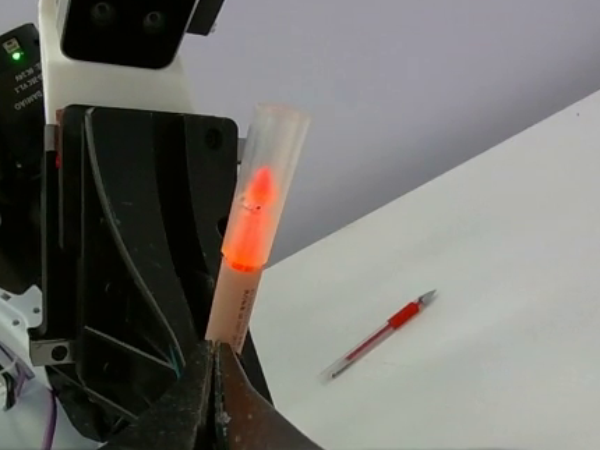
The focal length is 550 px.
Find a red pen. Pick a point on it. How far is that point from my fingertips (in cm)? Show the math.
Where the fingertips would meet: pixel (213, 357), depth ~ 14.9 cm
Red pen: pixel (413, 307), depth ~ 49.0 cm
Ahead = object depth - fingertip depth = 49.0 - 14.9 = 34.1 cm
Right of the fingertips ~ 17.6 cm
Down from the fingertips ~ 0.2 cm
Total distance = sqrt(ahead**2 + right**2 + down**2) = sqrt(34.1**2 + 17.6**2 + 0.2**2) = 38.4 cm
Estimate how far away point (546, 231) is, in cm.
48.9
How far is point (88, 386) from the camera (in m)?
0.195
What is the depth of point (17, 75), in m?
0.240
